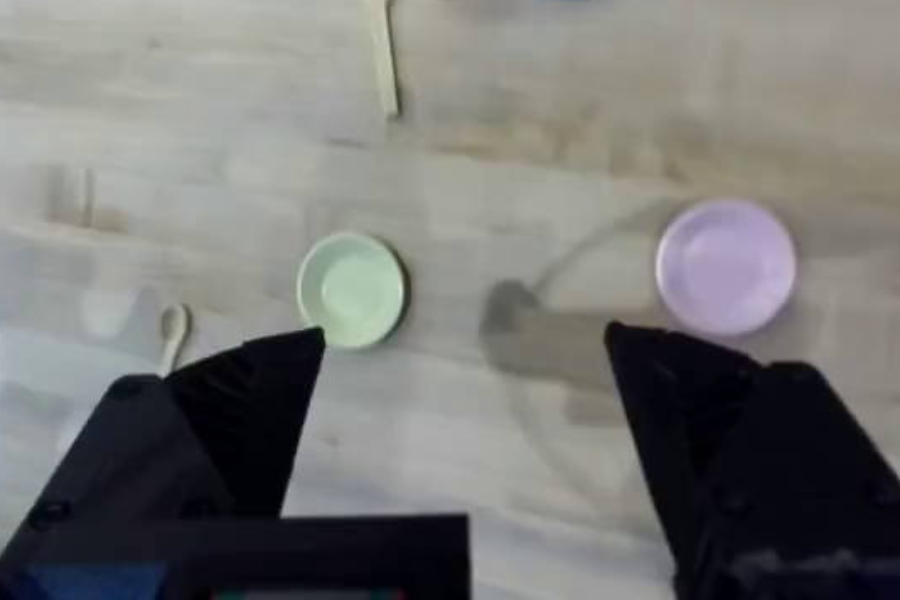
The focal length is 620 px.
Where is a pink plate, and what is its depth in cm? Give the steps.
Location: (727, 265)
Edge pixels: (726, 199), (726, 336)
Apparent span = 336 - 199 = 137 px
True span ~ 8.3 cm
Depth = focal length * true span / apparent span = 620 * 8.3 / 137 = 37.6 cm
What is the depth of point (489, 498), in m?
0.424
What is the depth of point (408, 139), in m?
0.425
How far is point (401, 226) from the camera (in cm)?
42.9
